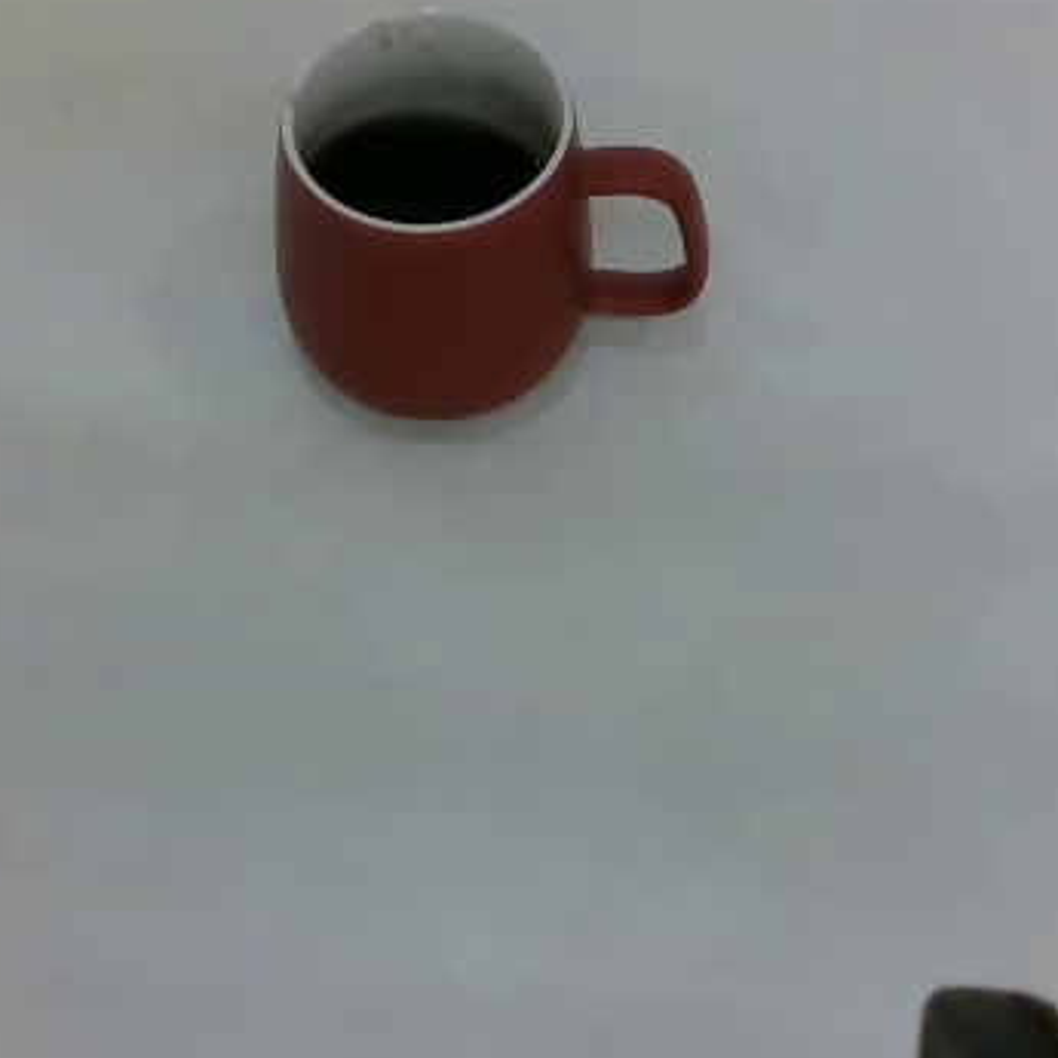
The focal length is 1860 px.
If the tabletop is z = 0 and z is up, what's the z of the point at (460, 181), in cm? 4.5 cm
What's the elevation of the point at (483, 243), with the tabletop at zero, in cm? 8.8 cm
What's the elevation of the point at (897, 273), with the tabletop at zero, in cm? 0.0 cm
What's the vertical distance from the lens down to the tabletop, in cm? 47.7 cm
